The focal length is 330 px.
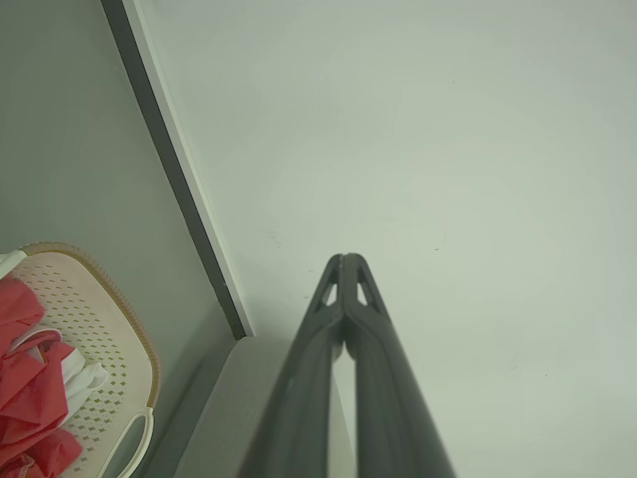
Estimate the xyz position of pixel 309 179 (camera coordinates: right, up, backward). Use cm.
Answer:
(-1.7, 12.0, -66.2)

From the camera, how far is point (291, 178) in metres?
0.667

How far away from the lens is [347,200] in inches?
26.38

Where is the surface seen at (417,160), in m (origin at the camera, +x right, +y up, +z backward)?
(0.188, 0.149, -0.606)

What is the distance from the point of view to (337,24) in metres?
0.530

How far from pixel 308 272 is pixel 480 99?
498 mm

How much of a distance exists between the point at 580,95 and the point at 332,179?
45.0 centimetres

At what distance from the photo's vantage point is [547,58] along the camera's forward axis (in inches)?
19.16

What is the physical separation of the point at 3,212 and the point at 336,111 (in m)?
0.501

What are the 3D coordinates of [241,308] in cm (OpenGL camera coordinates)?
(-20.1, -18.2, -85.6)

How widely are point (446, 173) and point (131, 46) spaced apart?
2.008 feet

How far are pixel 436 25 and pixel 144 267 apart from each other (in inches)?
26.25

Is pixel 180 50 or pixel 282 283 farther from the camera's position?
pixel 282 283

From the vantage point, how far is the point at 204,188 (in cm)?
70.7

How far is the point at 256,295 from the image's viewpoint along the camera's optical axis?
0.832 meters

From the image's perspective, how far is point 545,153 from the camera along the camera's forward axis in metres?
0.547

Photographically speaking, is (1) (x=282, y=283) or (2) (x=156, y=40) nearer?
(2) (x=156, y=40)

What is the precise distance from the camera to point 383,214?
66.7cm

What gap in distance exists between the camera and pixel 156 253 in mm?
668

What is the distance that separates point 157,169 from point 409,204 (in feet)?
1.703
